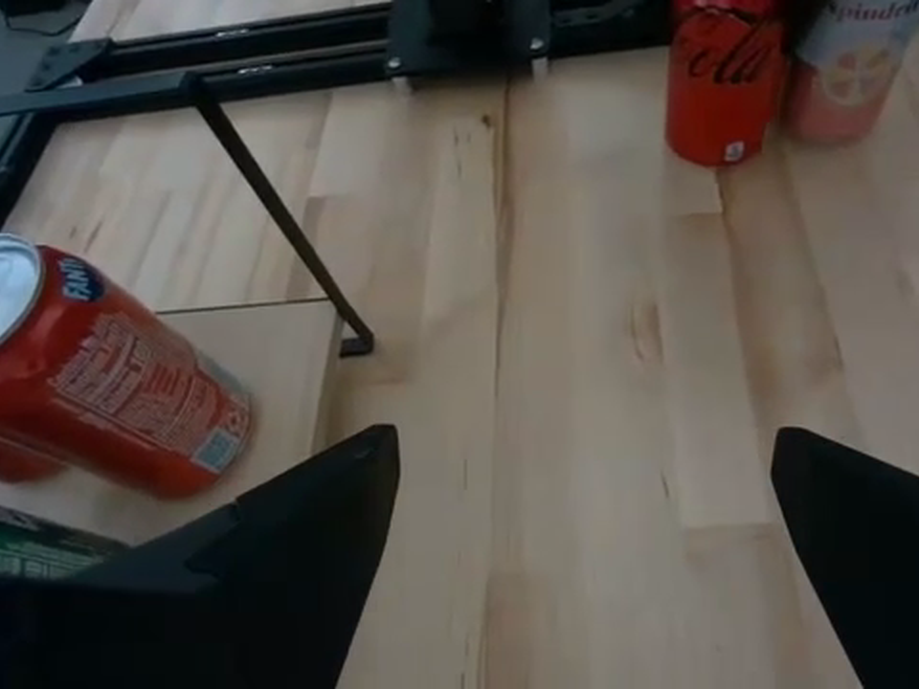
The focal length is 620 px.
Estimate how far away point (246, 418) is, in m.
0.291
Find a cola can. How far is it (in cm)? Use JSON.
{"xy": [728, 77], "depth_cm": 34.1}
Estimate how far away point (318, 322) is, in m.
0.322
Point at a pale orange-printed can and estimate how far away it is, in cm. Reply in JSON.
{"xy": [854, 69], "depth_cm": 33.6}
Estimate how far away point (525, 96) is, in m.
0.454
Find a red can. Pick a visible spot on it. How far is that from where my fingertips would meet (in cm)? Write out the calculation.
Where the fingertips would meet: pixel (594, 458), depth ≈ 11.0 cm
Red can: pixel (83, 374), depth ≈ 20.7 cm
Ahead = object depth - fingertip depth = 20.7 - 11.0 = 9.7 cm
Right of the fingertips ≈ -16.3 cm
Down from the fingertips ≈ -1.1 cm
Total distance = √(ahead² + right² + down²) = √(9.7² + (-16.3)² + (-1.1)²) = 19.0 cm
